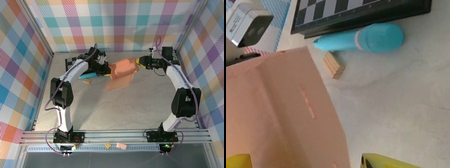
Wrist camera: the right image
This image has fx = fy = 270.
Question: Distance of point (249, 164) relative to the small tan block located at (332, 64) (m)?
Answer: 0.437

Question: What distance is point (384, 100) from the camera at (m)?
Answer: 0.417

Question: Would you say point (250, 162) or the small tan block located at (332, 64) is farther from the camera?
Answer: small tan block located at (332, 64)

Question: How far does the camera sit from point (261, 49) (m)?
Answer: 0.836

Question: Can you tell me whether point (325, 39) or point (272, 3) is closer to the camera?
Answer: point (325, 39)

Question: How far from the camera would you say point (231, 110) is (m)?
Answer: 0.090

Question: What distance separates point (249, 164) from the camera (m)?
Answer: 0.087

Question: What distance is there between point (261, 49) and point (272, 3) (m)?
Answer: 0.150

